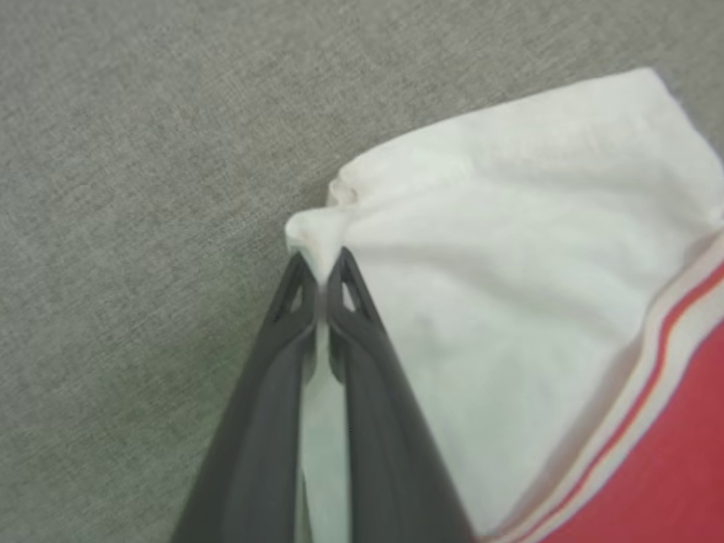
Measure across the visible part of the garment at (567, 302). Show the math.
Actual span ≈ 10.6 cm
Endpoints: (405, 135), (677, 415)
Span in the image = sqrt((677 - 405)^2 + (415 - 135)^2) = 390 px
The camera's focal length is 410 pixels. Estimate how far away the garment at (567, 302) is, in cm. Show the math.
Distance = focal length * actual span / span in the image = 410 * 10.6 / 390 = 11.1 cm
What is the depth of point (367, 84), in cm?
11.8
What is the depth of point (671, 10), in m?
0.12
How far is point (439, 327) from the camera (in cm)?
11.1
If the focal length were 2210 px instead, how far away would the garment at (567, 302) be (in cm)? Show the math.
Distance = focal length * actual span / span in the image = 2210 * 10.6 / 390 = 60.1 cm
